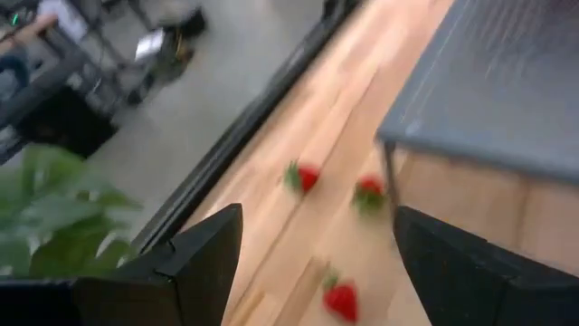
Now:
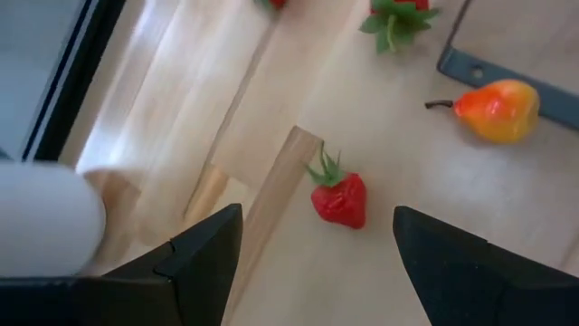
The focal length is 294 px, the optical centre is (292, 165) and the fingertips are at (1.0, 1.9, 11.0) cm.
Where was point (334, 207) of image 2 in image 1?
[336, 301]
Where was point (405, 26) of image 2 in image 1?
[374, 202]
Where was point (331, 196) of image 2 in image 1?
[335, 294]
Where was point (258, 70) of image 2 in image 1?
[290, 227]
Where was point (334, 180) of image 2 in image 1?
[336, 284]
